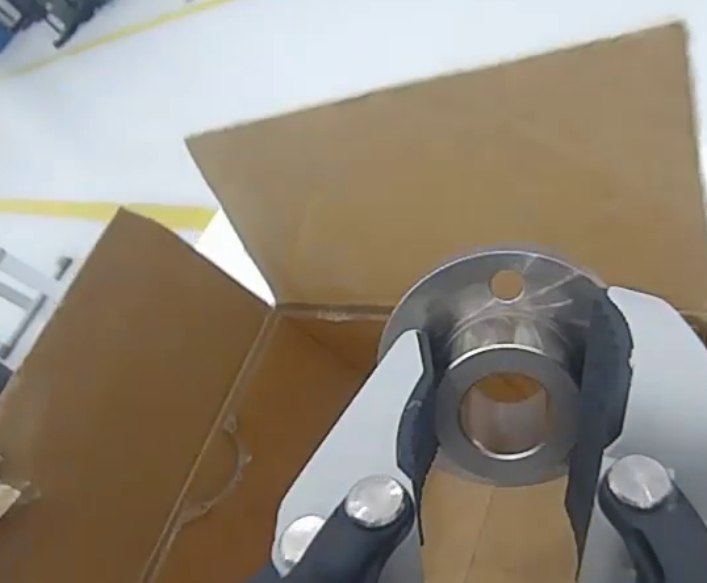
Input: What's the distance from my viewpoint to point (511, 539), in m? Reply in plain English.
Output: Seen from the camera, point (511, 539) lies at a depth of 0.416 metres.
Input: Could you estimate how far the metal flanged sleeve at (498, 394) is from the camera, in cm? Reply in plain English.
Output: Along the camera's viewing axis, the metal flanged sleeve at (498, 394) is 12.4 centimetres out.
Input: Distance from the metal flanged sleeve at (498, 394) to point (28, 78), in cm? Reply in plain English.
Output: The Euclidean distance from point (28, 78) to the metal flanged sleeve at (498, 394) measures 546.8 centimetres.
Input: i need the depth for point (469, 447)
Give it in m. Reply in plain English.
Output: The camera sees point (469, 447) at a depth of 0.122 metres.
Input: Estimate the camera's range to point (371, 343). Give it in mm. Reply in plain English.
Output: The camera sees point (371, 343) at a depth of 450 millimetres.
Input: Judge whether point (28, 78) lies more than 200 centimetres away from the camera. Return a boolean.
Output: true
